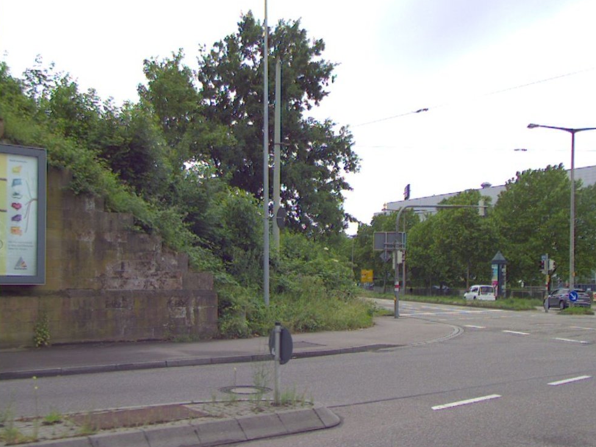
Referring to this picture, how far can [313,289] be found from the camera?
1959 centimetres

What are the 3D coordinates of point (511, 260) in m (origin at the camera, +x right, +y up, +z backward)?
(24.64, -4.34, -73.10)

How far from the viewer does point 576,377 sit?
9690 mm

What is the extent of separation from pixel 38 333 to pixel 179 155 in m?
11.1

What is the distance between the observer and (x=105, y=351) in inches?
440

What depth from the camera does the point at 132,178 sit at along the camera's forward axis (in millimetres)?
17094

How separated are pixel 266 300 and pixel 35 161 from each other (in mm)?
7647

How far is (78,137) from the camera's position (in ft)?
54.9

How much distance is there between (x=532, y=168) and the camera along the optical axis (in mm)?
75998

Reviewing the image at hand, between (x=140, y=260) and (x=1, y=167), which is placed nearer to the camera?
(x=1, y=167)

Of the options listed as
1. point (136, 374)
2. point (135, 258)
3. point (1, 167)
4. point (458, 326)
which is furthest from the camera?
point (458, 326)

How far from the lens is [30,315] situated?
483 inches

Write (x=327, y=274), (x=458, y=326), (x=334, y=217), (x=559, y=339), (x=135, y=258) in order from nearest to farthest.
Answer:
1. (x=135, y=258)
2. (x=559, y=339)
3. (x=458, y=326)
4. (x=327, y=274)
5. (x=334, y=217)

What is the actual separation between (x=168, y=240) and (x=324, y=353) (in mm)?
4903

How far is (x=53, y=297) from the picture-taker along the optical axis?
12649 millimetres

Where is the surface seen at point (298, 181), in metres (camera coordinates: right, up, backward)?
(-0.07, 2.71, -41.26)

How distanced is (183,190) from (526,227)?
217 ft

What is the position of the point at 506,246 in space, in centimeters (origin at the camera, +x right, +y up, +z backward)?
(2430, -271, -7393)

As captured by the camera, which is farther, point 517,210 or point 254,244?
point 517,210

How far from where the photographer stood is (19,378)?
847 centimetres

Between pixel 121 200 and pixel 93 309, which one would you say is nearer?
pixel 93 309

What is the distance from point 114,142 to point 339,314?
28.2ft

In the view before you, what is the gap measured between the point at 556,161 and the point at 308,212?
4586cm
